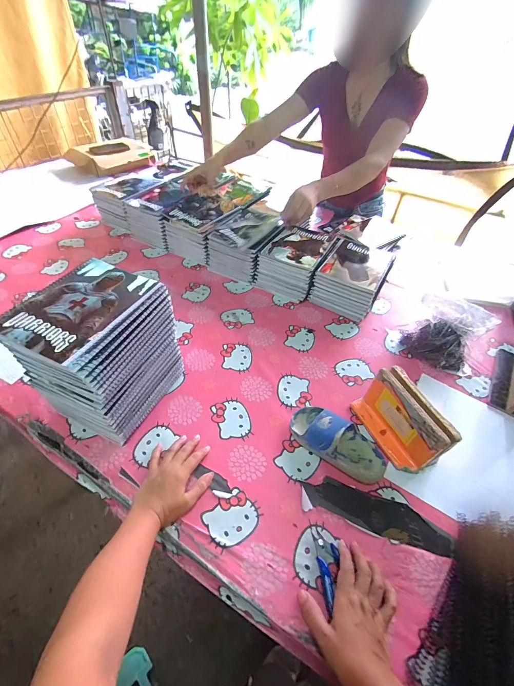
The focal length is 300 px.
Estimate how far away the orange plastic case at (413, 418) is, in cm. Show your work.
Endpoints: (369, 386), (437, 461)
Physical size: about 18.2 cm
Apparent size = sqrt((437 - 369)^2 + (461 - 386)^2) = 101 px
Distance from the camera = focal length * physical size / apparent size = 300 * 18.2 / 101 = 54.1 cm
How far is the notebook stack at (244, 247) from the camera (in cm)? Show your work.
Endpoints: (259, 206), (220, 275)
Physical size: about 24.3 cm
Apparent size = sqrt((259 - 220)^2 + (275 - 206)^2) = 79 px
Distance from the camera = focal length * physical size / apparent size = 300 * 24.3 / 79 = 92.3 cm
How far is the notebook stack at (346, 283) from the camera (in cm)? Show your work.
Endpoints: (365, 244), (334, 313)
Physical size: about 20.6 cm
Apparent size = sqrt((365 - 334)^2 + (313 - 244)^2) = 76 px
Distance from the camera = focal length * physical size / apparent size = 300 * 20.6 / 76 = 81.3 cm
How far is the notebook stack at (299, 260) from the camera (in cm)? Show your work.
Endpoints: (304, 228), (273, 295)
Physical size: about 21.5 cm
Apparent size = sqrt((304 - 273)^2 + (295 - 228)^2) = 74 px
Distance from the camera = focal length * physical size / apparent size = 300 * 21.5 / 74 = 87.2 cm
